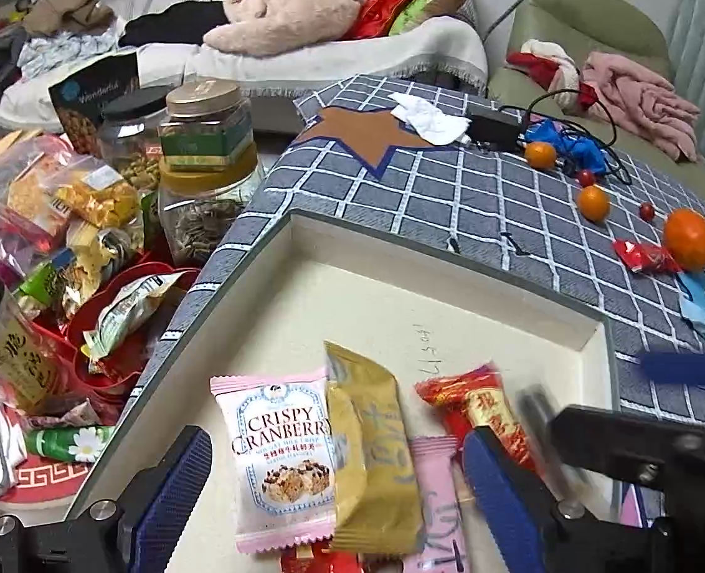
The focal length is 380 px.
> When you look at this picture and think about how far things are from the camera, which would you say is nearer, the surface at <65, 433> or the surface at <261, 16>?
surface at <65, 433>
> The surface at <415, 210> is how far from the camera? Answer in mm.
300
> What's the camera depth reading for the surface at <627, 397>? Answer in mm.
194
